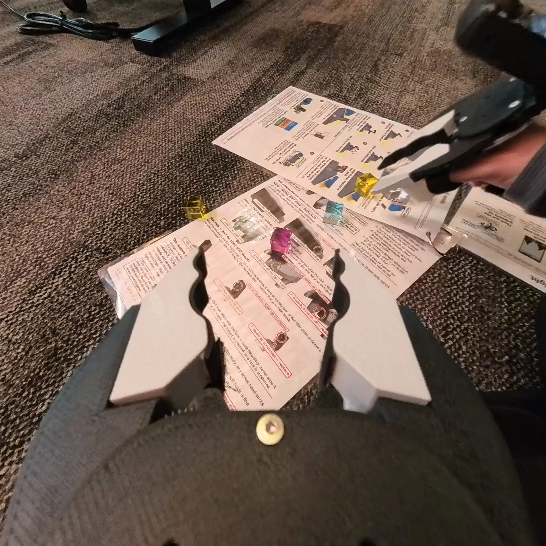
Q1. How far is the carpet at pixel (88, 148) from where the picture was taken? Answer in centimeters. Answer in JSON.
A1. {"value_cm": 45.1}

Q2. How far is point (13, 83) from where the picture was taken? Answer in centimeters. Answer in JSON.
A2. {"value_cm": 57.3}

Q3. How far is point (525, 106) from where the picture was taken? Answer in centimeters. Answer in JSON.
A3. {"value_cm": 19.5}

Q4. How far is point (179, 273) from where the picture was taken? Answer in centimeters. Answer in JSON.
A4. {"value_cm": 10.8}

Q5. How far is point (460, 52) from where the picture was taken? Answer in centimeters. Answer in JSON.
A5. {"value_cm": 65.4}

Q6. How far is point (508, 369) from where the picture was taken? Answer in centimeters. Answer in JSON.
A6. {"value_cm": 25.7}

